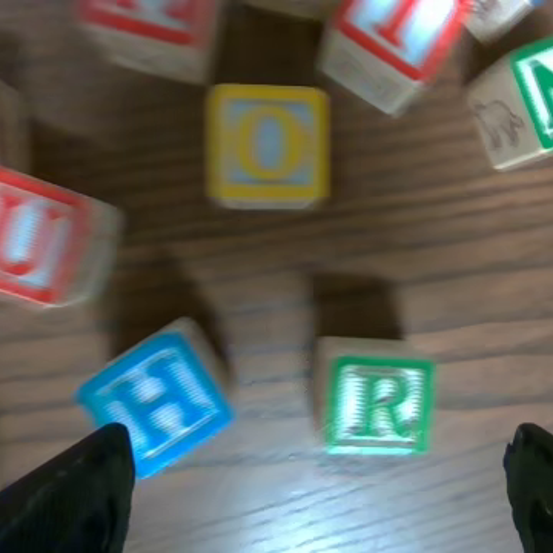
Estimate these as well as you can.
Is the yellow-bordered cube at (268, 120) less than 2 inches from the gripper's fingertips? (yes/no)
No.
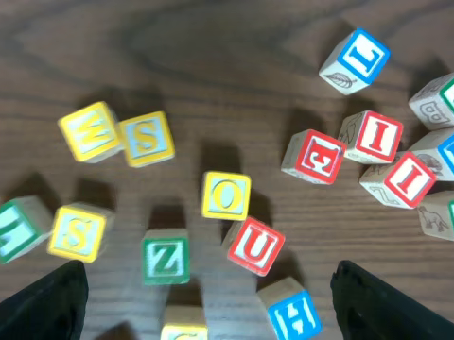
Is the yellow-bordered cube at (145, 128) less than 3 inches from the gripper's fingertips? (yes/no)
No.
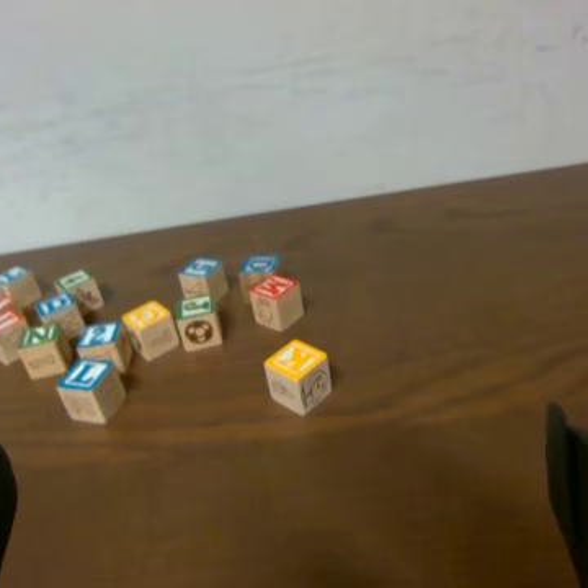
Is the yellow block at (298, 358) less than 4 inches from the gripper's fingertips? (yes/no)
No.
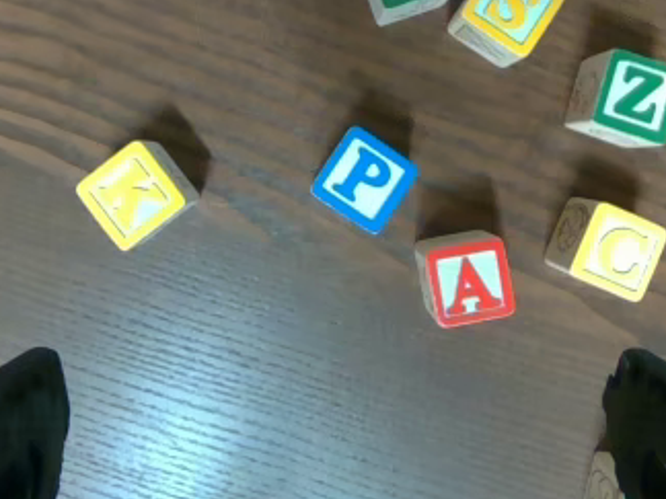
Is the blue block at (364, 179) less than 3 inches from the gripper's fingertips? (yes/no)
No.
